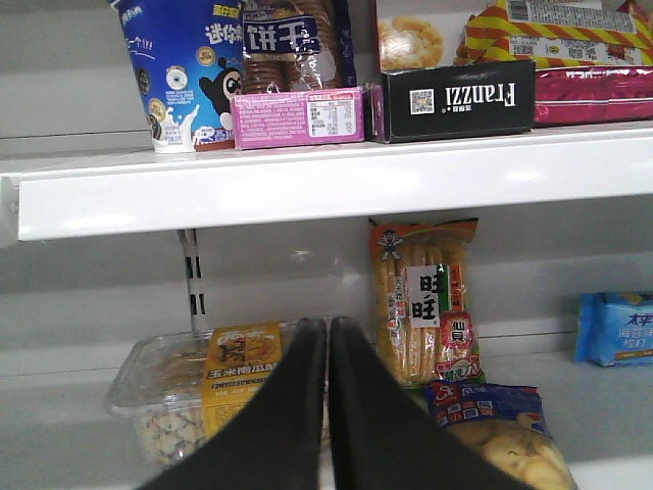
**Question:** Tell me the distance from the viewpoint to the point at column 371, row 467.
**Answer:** 6.2 centimetres

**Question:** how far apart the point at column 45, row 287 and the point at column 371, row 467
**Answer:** 67.9 centimetres

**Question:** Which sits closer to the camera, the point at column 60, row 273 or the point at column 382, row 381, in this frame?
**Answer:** the point at column 382, row 381

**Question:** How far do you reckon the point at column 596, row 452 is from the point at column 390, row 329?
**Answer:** 22.9 centimetres

